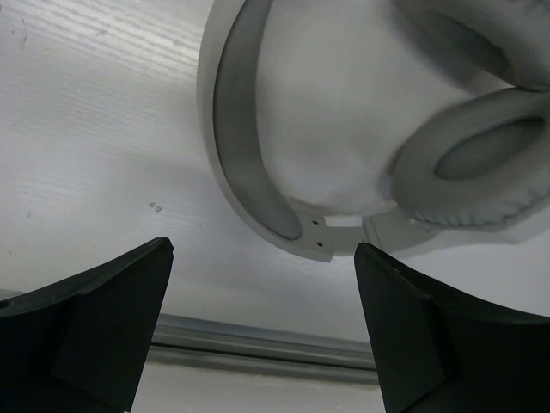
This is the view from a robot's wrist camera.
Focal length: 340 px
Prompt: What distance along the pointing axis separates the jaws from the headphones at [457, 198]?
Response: 3.9 centimeters

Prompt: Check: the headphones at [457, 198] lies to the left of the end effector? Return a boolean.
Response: false

